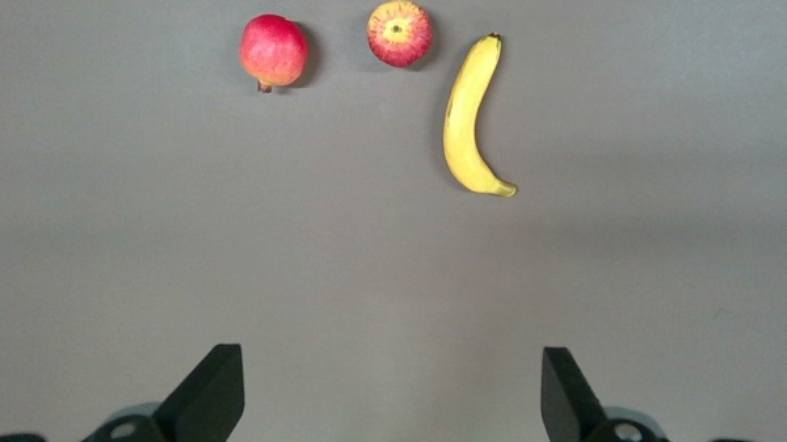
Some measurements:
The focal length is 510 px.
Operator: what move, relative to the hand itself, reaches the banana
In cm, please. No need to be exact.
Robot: 6 cm to the right, 4 cm up and 44 cm forward.
